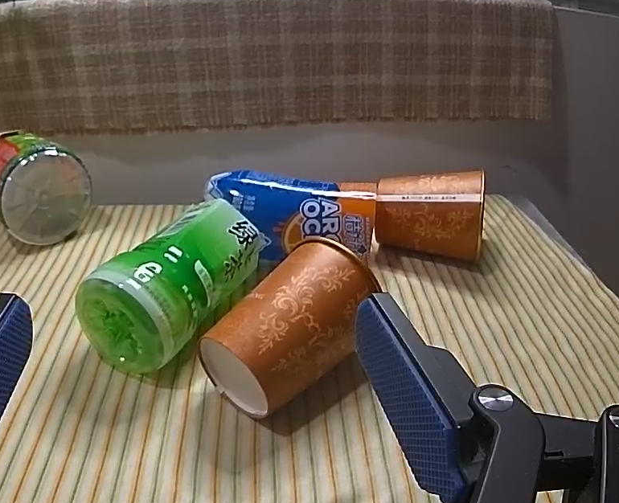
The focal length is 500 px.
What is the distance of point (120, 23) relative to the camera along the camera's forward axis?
1.237 ft

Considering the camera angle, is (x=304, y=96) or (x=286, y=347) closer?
(x=286, y=347)

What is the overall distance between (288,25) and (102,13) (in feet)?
0.553

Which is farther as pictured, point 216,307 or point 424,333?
point 424,333

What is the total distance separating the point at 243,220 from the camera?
1.065ft

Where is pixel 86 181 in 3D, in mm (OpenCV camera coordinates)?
(-181, -54, 370)

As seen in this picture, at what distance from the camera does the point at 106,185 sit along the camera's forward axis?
461 mm

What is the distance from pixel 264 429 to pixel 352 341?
6.4 centimetres

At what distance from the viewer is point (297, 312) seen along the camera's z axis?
24.1 centimetres

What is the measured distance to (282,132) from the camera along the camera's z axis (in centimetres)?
46.2

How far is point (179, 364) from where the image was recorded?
0.918 ft

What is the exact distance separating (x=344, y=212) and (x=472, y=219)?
95 mm

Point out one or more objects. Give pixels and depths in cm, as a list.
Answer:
- blue bottle [284, 207]: 33.8 cm
- green bottle [164, 296]: 24.8 cm
- orange paper cup [289, 328]: 23.6 cm
- red-green can [35, 195]: 33.8 cm

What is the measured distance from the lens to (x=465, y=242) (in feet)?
1.157

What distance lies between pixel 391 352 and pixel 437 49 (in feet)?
1.350

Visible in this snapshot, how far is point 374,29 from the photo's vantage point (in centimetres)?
42.0

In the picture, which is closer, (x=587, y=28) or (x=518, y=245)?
(x=518, y=245)

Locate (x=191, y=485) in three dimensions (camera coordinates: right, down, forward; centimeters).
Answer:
(-4.9, 11.3, 21.2)
